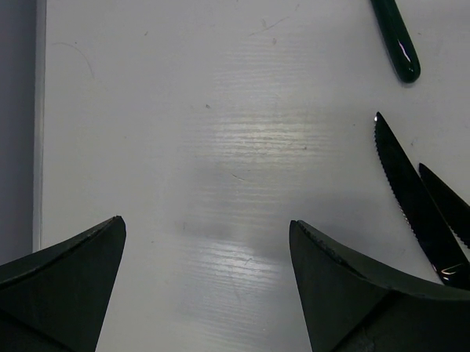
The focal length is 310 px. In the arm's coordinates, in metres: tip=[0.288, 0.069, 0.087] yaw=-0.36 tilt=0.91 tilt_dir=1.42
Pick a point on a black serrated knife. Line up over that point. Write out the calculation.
Black serrated knife: pixel (437, 241)
Going straight down, the gripper lands at: (238, 213)
Gap right in the image ≈ 0.127 m
Gap up in the image ≈ -0.014 m
Image right, in the arm's axes = (cos(yaw), sin(yaw)) = (cos(-0.36), sin(-0.36)) = (0.936, -0.352)
Image up, in the arm's axes = (-sin(yaw), cos(yaw)) = (0.352, 0.936)
Move = gap right * image right + gap up * image up = 0.127 * (0.936, -0.352) + (-0.014) * (0.352, 0.936) = (0.114, -0.058) m
Goal = tip + move = (0.288, 0.069) + (0.114, -0.058) = (0.402, 0.011) m
Length of the move = sqrt(0.114^2 + (-0.058)^2) = 0.128 m
Lined up already (within 0.02 m)? 0.128 >= 0.02, so no
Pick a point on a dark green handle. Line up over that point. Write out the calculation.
Dark green handle: pixel (402, 55)
Going straight down, the gripper lands at: (238, 213)
Gap right in the image ≈ 0.104 m
Gap up in the image ≈ 0.101 m
Image right, in the arm's axes = (cos(yaw), sin(yaw)) = (cos(-0.36), sin(-0.36)) = (0.936, -0.352)
Image up, in the arm's axes = (-sin(yaw), cos(yaw)) = (0.352, 0.936)
Move = gap right * image right + gap up * image up = 0.104 * (0.936, -0.352) + 0.101 * (0.352, 0.936) = (0.133, 0.058) m
Goal = tip + move = (0.288, 0.069) + (0.133, 0.058) = (0.421, 0.127) m
Length of the move = sqrt(0.133^2 + 0.058^2) = 0.145 m
Lined up already (within 0.02 m)? 0.145 >= 0.02, so no
